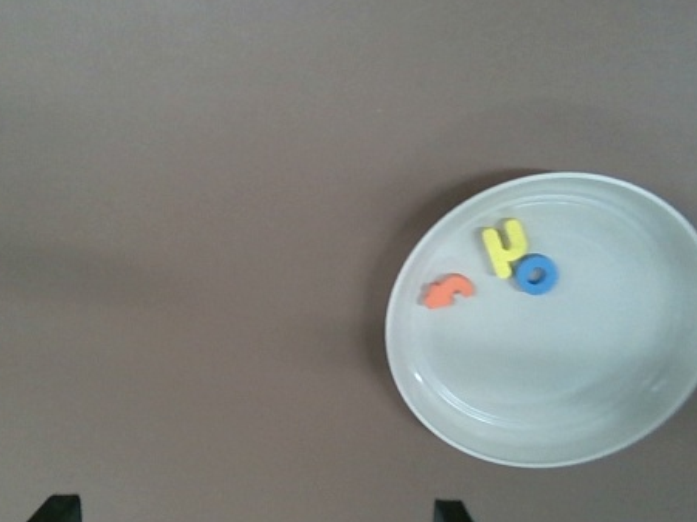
What's the range from the camera to the spot at (393, 427)?
A) 428 millimetres
B) 92 millimetres
C) 198 millimetres
D) 925 millimetres
Answer:
A) 428 millimetres
What is the distance between the camera and the spot at (623, 389)?
A) 401 millimetres
B) 693 millimetres
C) 2067 millimetres
D) 1197 millimetres
Answer:
A) 401 millimetres
Depth estimate for the spot at (334, 306), please.
A) 89 millimetres
B) 404 millimetres
C) 189 millimetres
Answer:
B) 404 millimetres
